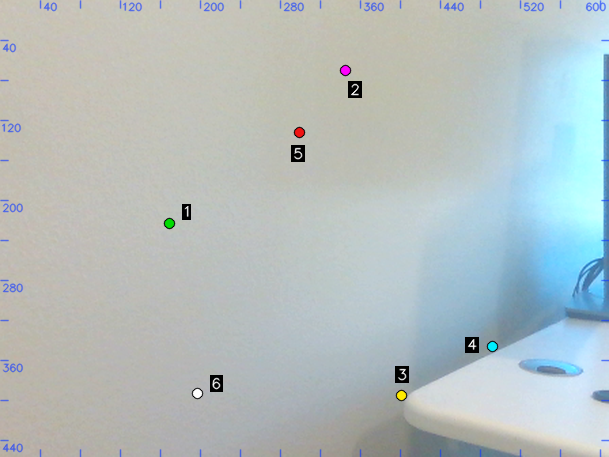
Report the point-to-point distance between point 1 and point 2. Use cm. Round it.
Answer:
About 27 cm.
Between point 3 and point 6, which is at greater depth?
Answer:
The more distant is point 3.
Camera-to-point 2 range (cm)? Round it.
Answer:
It's roughly 77 cm from the lens.
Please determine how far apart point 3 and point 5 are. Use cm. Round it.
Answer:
About 38 cm.
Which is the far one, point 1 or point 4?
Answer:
It's point 4.
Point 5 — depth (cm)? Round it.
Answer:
Around 72 cm.
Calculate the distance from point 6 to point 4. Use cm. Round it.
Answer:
Just about 63 cm.
